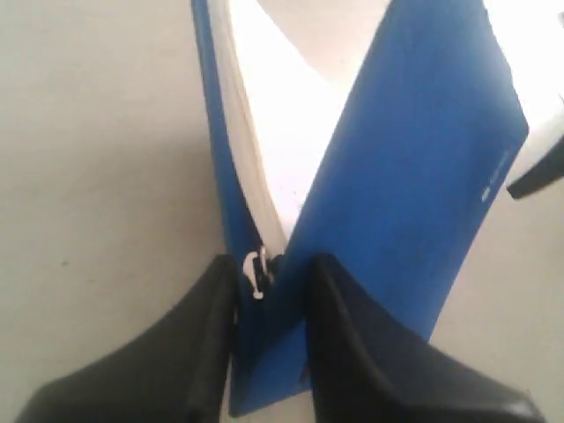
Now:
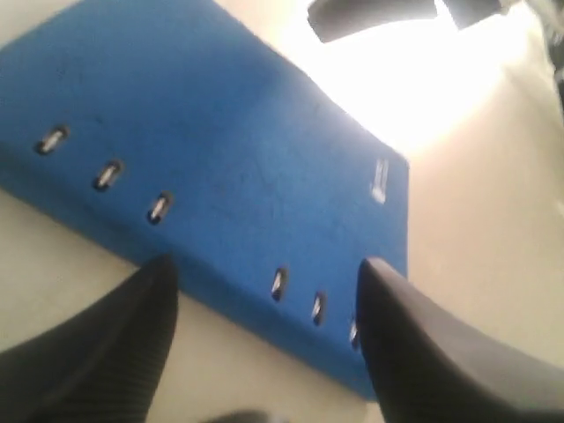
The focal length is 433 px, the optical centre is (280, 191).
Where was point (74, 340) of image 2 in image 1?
on the gripper
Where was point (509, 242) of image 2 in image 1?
[516, 248]
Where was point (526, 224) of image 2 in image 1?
[539, 237]
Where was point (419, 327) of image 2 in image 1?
on the gripper
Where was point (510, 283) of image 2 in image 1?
[506, 279]
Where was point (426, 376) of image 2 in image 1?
on the gripper
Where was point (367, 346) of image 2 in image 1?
on the gripper
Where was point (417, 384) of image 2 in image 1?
on the gripper
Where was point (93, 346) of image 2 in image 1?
on the gripper
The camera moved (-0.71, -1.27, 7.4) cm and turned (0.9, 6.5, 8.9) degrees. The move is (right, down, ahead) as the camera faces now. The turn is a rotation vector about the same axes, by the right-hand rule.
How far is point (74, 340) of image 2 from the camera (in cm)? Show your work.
In image 1: it moves with the camera, so can't triangulate
Estimated depth ≈ 7.2 cm
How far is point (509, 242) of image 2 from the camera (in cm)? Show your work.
In image 1: (516, 248)
Lens distortion: small
Without the rotation = (516, 248) rotated by (-0.9, -6.5, -8.9) degrees = (462, 220)
Parallax in x = 462 - 509 = -47 px
Pixels from centre = 462 - 280 = 182 px
Depth = (focal length * move right - pixels from centre * move ahead) / parallax = (433 * (-0.71) - 182 * 7.4) / (-47) = (-307.43 - 1346.8) / (-47) = -1654.23 / (-47) = 35.2 cm
